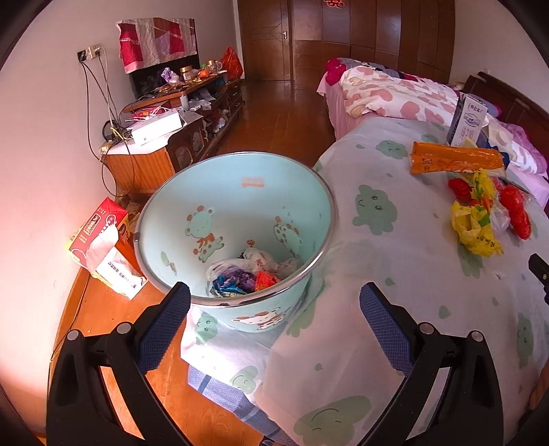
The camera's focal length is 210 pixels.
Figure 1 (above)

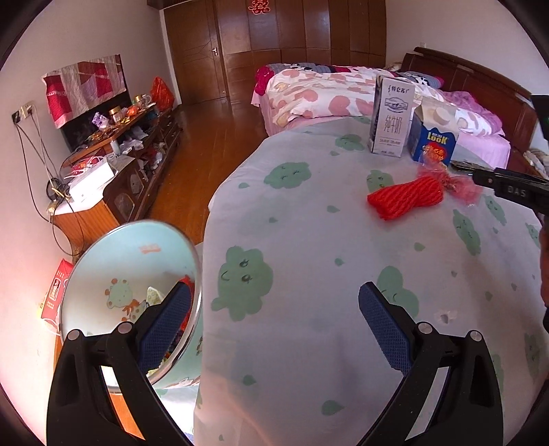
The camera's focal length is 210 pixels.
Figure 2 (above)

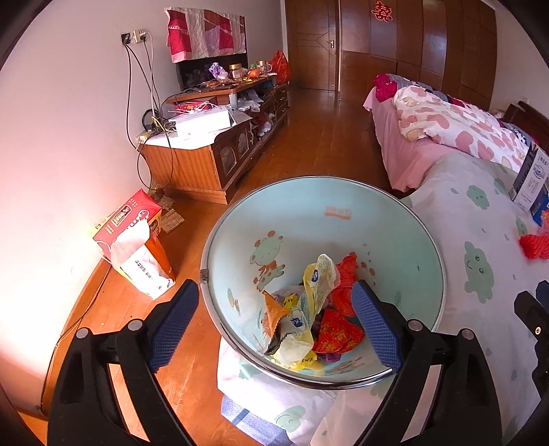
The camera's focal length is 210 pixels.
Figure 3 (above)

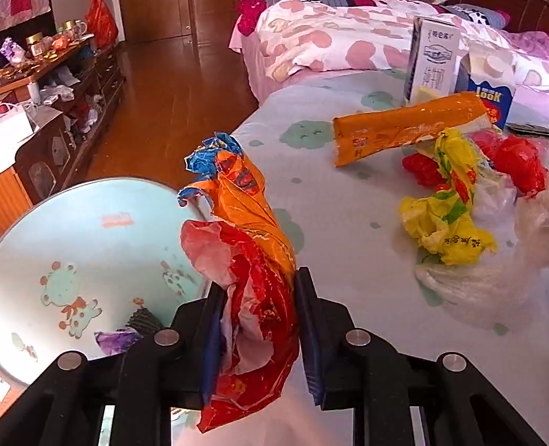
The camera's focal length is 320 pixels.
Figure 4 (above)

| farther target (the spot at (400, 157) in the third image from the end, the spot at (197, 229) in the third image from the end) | spot at (197, 229) in the third image from the end |
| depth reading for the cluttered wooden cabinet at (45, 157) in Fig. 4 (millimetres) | 922 |
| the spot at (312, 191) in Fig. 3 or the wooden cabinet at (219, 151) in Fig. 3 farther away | wooden cabinet at (219, 151) in Fig. 3 |
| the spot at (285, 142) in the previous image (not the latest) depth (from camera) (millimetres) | 1595 |
